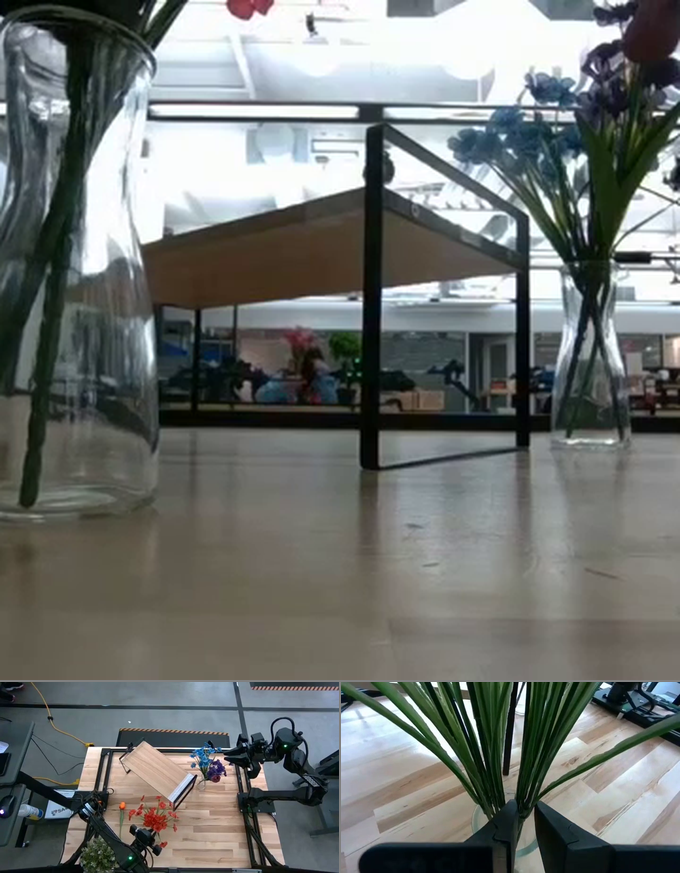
In the photo, the bunched green stems at x=495, y=745 is found to the left of the gripper.
In the eye-in-hand camera, the up/down gap between the gripper's aim and the bunched green stems at x=495, y=745 is 4.0 centimeters up.
The bunched green stems at x=495, y=745 has a depth from the camera of 9.8 centimeters.
